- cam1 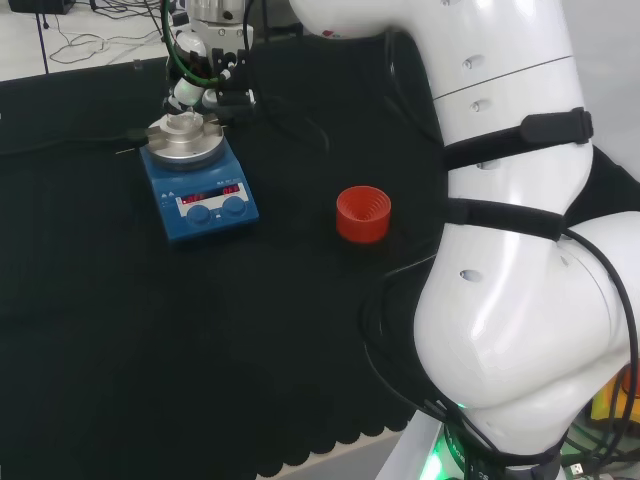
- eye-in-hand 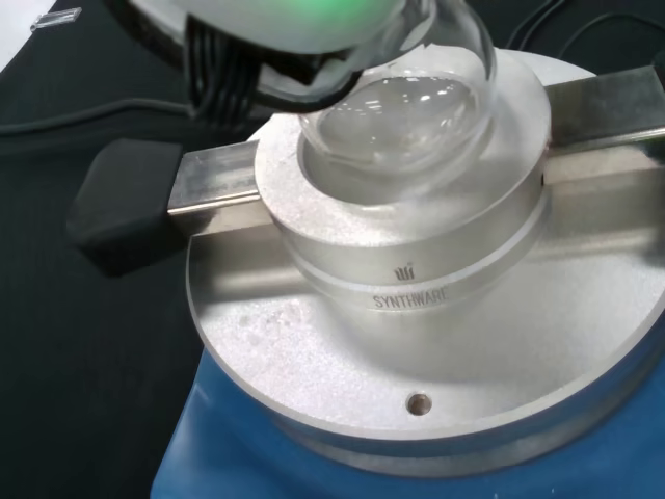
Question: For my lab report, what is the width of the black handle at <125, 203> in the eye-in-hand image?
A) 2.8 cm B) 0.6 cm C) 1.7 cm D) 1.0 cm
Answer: A)

